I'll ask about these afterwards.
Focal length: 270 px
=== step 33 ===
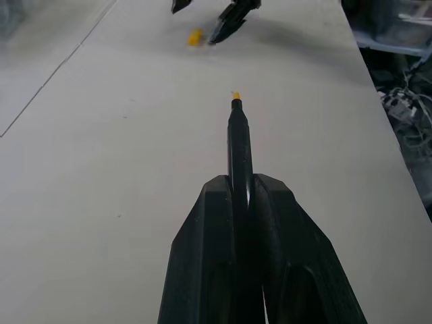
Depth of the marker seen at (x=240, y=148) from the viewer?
Around 9.9 centimetres.
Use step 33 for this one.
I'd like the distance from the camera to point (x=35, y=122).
Around 26.2 centimetres.
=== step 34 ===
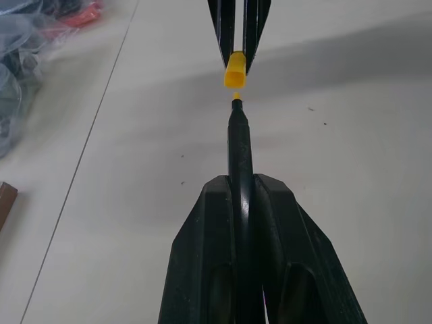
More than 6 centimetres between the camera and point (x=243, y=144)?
Yes.
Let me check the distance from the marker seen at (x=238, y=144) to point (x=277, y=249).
Around 4.7 centimetres.
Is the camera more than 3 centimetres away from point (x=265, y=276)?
Yes.
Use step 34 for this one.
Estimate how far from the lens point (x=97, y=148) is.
Around 25.0 centimetres.
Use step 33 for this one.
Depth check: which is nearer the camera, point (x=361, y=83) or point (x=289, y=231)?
Point (x=289, y=231).
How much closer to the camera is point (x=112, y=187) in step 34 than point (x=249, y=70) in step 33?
11.3 centimetres.
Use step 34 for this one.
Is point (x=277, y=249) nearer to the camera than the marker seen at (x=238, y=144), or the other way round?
Point (x=277, y=249).
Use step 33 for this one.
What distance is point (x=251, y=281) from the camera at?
Around 7.2 centimetres.
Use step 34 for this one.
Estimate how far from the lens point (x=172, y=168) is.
Around 21.3 centimetres.
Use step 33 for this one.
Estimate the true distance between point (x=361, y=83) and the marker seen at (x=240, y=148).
Around 30.5 centimetres.
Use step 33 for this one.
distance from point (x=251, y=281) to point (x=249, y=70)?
Around 29.8 centimetres.
